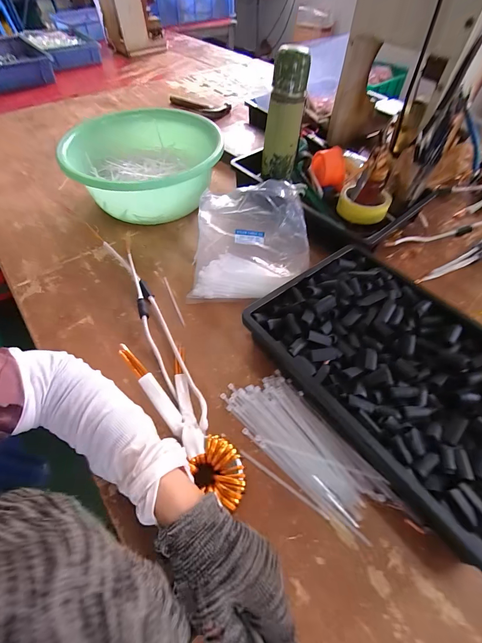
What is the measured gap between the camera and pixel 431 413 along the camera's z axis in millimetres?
338

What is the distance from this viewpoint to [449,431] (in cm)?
32.6

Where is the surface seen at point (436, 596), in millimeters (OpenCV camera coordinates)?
(188, 264, 276)

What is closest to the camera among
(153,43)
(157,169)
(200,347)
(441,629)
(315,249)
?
(441,629)

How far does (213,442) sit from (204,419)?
30 mm

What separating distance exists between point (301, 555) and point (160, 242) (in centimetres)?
53.4

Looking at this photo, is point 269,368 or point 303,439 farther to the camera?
point 269,368

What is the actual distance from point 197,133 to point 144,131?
0.120 meters

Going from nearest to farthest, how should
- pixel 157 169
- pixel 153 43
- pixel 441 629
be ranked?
pixel 441 629, pixel 157 169, pixel 153 43

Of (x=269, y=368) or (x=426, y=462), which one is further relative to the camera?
(x=269, y=368)

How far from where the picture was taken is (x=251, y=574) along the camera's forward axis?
0.678ft

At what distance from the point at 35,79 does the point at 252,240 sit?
3.925ft

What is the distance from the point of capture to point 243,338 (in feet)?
1.451

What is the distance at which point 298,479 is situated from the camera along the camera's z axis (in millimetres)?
332

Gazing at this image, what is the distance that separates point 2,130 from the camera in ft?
2.679

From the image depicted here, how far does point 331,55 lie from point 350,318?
891mm

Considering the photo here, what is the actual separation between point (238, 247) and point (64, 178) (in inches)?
18.75

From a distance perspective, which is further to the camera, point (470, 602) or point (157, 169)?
point (157, 169)

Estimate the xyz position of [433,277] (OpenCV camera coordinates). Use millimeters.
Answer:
(343, -79, 512)

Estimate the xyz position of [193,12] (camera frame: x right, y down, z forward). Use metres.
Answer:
(-0.262, -1.708, 1.592)

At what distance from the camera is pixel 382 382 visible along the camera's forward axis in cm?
34.9

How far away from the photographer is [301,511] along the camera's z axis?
0.316m

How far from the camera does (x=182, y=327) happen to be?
1.531 ft
